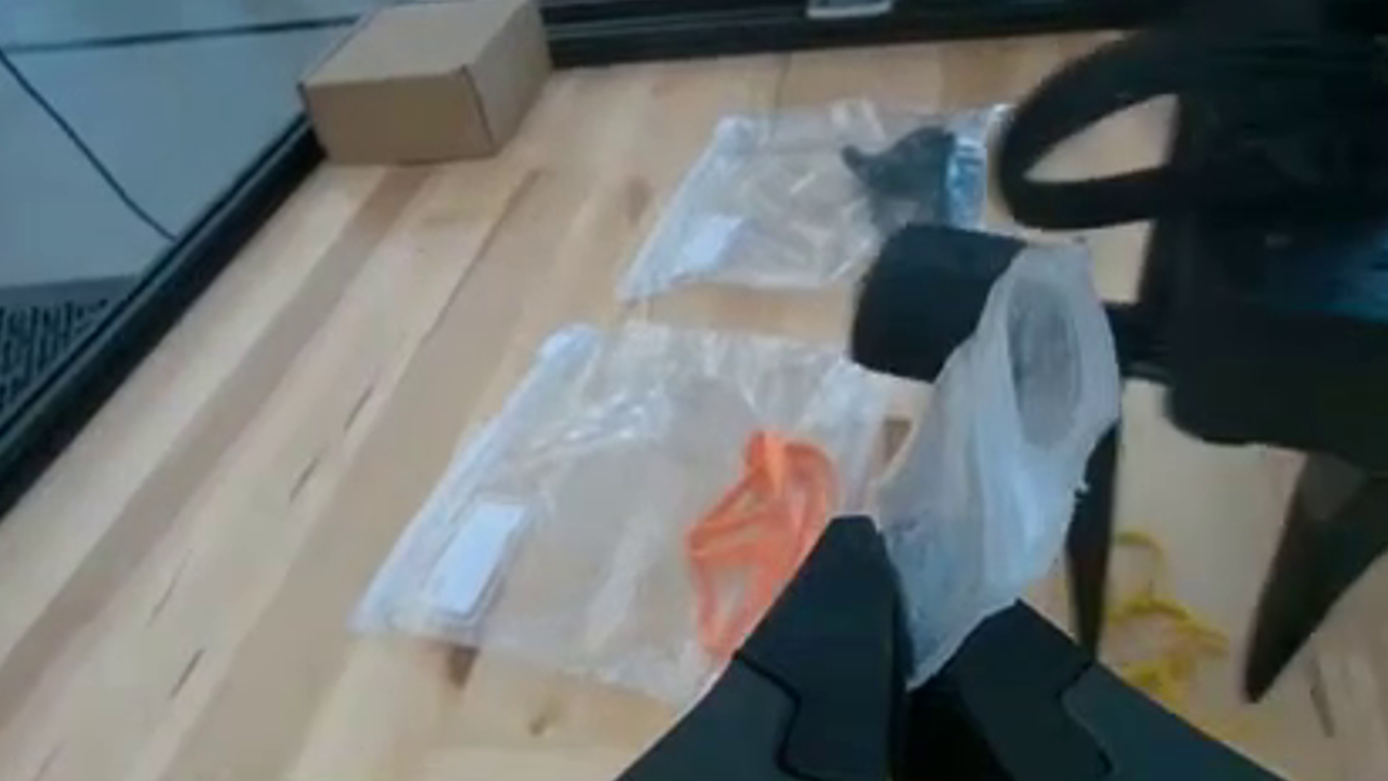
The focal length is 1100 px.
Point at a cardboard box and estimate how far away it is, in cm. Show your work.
Location: (422, 89)
Endpoints: (305, 93), (547, 69)
Size in the image = √((547 - 305)² + (93 - 69)²) = 243 px
True size ≈ 13.6 cm
Depth = focal length × true size / size in the image = 1100 × 13.6 / 243 = 61.6 cm
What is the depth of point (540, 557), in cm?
37.5
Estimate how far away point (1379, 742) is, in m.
0.286
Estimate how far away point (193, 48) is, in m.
2.927
